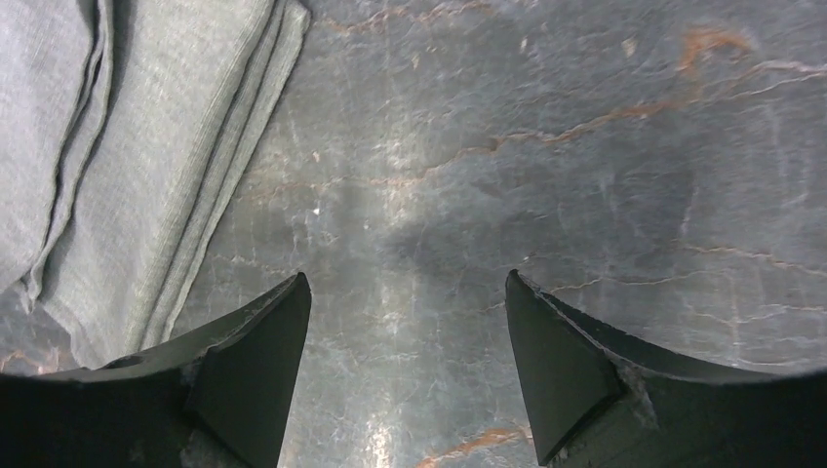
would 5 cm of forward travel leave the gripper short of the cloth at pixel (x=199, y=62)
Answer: yes
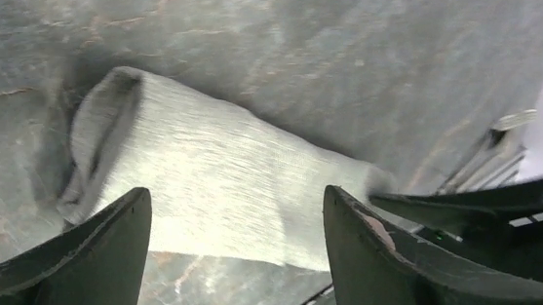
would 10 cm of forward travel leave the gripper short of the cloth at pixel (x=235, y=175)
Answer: no
